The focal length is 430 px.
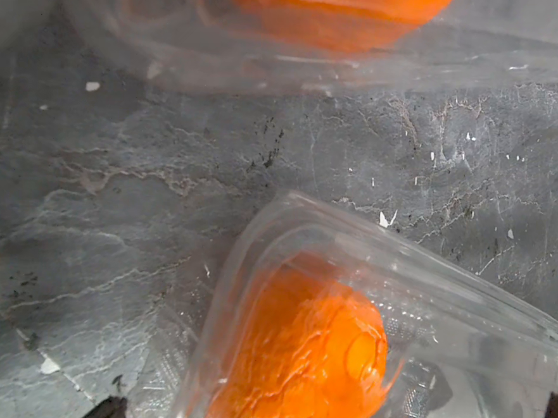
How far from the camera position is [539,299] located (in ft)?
0.994

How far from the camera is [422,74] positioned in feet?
0.600

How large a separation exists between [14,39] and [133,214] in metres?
0.047

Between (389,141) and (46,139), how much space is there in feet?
0.407

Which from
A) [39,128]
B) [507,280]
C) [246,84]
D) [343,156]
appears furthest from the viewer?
[507,280]

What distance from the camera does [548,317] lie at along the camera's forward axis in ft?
1.032

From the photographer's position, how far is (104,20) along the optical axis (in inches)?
4.45

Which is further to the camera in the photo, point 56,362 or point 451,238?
point 451,238

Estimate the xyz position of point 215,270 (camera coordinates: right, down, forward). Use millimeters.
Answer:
(-19, 18, 144)

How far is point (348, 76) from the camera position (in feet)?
0.523

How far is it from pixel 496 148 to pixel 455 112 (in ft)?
0.161

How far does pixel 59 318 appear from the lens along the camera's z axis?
0.399 feet

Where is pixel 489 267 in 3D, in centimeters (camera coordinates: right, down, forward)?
(13.1, 3.4, 24.9)

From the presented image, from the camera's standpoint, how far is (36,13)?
0.106 meters

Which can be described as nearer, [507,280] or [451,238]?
[451,238]

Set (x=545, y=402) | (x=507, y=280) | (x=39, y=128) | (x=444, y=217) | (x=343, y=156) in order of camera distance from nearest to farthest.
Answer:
1. (x=39, y=128)
2. (x=343, y=156)
3. (x=444, y=217)
4. (x=507, y=280)
5. (x=545, y=402)

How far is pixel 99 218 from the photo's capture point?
12.2 cm

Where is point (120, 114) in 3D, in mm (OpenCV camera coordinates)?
(-41, -24, 119)

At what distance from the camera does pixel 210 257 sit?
0.466 feet

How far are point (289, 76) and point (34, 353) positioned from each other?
0.103m

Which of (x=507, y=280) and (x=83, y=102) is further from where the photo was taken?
(x=507, y=280)

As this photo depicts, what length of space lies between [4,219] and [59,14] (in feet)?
0.155

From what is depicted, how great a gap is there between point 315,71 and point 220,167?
0.157ft
